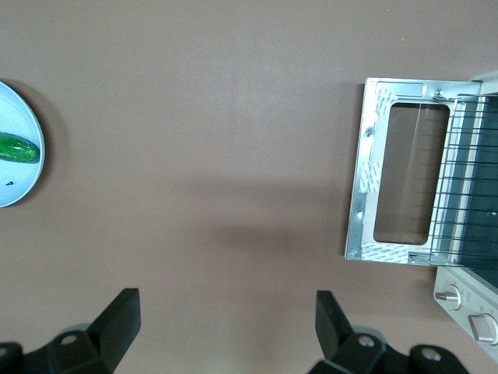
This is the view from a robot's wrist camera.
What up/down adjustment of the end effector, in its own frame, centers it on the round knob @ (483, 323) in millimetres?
147 down
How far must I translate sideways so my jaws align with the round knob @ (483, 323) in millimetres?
301 to the right
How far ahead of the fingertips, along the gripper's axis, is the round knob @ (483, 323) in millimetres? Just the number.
206
